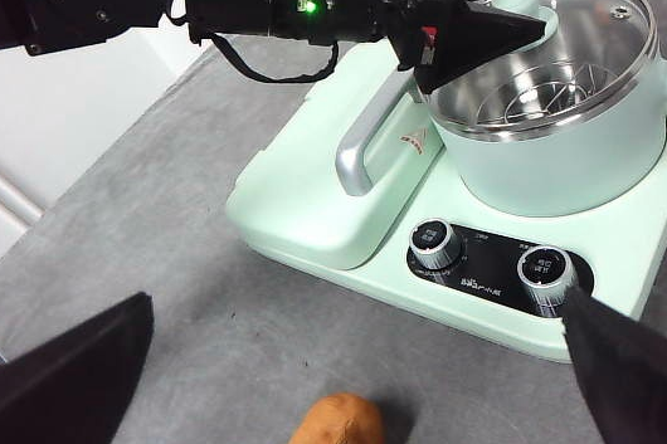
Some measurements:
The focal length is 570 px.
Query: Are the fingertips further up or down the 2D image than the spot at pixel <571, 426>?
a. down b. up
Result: b
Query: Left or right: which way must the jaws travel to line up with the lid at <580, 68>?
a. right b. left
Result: a
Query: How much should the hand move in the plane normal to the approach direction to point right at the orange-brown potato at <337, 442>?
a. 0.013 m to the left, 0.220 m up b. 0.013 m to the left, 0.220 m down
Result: b
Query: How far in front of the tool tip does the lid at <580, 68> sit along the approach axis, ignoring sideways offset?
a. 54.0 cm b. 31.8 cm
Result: b
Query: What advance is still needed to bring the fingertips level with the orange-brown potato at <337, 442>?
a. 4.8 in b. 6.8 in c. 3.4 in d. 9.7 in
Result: b
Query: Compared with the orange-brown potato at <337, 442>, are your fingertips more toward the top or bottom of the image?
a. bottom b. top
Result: b
